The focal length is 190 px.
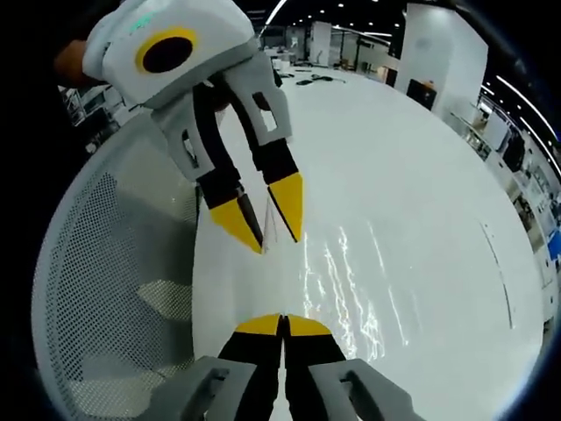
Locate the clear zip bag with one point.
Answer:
(351,281)

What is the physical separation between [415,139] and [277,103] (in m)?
0.550

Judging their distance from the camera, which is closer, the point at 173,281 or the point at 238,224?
the point at 238,224

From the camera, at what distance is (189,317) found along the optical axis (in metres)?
0.174

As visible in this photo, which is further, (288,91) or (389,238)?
(288,91)

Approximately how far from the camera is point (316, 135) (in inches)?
14.04

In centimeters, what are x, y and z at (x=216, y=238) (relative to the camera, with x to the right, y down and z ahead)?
(-7.8, 1.6, 21.6)

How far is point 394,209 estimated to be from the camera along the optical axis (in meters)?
0.247

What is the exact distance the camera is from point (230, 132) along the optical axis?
1.192 ft

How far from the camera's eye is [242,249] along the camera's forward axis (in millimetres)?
208

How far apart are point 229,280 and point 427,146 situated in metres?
0.612

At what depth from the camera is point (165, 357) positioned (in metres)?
0.130

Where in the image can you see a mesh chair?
(114, 289)

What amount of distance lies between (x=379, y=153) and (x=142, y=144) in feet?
1.440

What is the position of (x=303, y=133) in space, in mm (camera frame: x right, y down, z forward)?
(48, -195, 359)

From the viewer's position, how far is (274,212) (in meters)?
0.239

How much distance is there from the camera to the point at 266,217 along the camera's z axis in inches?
9.19

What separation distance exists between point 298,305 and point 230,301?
7.0 centimetres

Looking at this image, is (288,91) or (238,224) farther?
(288,91)
